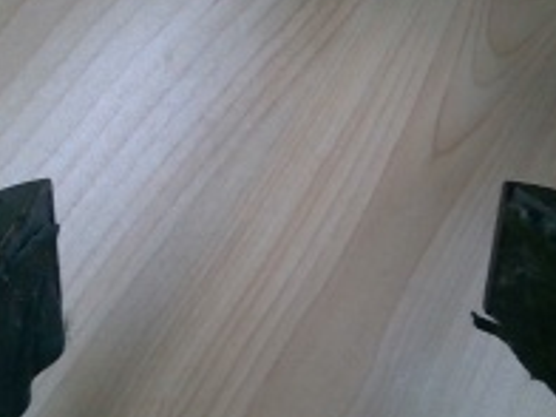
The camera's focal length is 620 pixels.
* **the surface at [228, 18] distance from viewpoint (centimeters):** 19
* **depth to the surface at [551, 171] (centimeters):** 20
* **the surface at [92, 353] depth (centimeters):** 14
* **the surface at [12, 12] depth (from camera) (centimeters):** 17
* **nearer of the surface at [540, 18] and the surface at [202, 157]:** surface at [202, 157]
